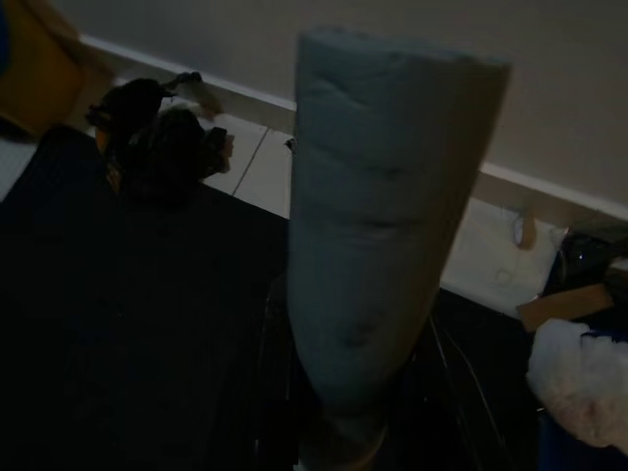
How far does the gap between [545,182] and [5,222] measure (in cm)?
94.5

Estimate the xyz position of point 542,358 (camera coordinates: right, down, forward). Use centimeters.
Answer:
(27.1, 15.0, 47.8)

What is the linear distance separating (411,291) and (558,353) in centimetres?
51.3

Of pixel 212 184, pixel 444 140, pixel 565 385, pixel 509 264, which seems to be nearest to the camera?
pixel 444 140

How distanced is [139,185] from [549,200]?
64.2 cm

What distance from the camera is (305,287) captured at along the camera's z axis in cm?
6.0

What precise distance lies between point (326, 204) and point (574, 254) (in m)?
0.62

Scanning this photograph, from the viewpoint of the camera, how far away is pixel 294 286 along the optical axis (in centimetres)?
6.3

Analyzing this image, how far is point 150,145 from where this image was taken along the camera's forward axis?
0.68 m

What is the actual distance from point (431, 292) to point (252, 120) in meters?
0.70

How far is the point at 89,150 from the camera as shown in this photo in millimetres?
799

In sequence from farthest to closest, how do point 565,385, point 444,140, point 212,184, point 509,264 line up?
point 212,184 > point 509,264 > point 565,385 > point 444,140

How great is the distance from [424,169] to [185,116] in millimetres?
708

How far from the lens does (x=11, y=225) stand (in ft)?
2.54

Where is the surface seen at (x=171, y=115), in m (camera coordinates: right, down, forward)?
(-0.250, -0.204, 0.685)

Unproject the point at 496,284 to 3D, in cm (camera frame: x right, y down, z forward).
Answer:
(25.7, 7.2, 57.4)

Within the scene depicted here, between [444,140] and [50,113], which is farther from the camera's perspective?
[50,113]

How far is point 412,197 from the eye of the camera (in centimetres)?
5.4

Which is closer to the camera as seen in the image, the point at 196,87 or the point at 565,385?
the point at 565,385

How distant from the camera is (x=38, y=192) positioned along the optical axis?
0.79 metres

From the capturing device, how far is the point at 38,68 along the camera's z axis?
761 mm

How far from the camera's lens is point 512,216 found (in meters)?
0.59
